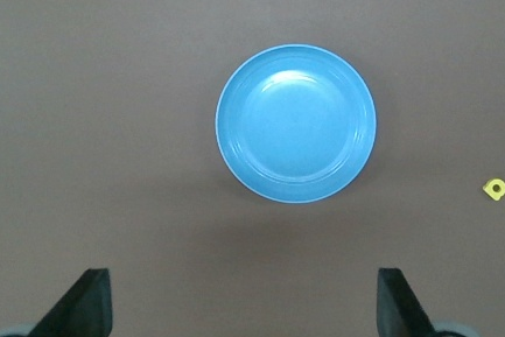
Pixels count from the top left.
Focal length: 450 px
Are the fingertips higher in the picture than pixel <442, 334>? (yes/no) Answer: Yes.
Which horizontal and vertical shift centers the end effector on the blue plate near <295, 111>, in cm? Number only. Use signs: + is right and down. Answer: (3.7, -2.2)
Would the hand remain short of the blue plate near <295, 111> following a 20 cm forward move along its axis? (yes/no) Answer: Yes.
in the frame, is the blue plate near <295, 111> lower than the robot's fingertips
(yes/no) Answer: No.
